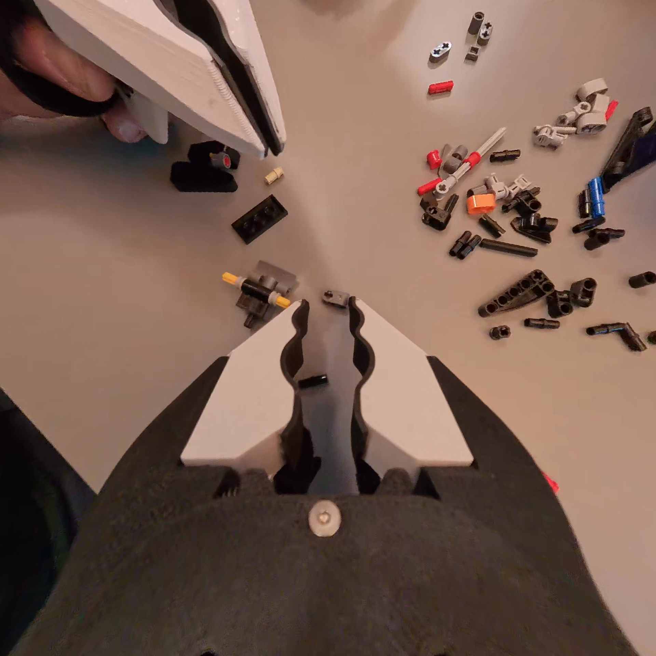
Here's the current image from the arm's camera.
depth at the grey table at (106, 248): 6.8 in.
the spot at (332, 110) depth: 7.2 in.
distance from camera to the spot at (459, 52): 7.4 in.
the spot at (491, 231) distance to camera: 6.4 in.
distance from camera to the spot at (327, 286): 6.4 in.
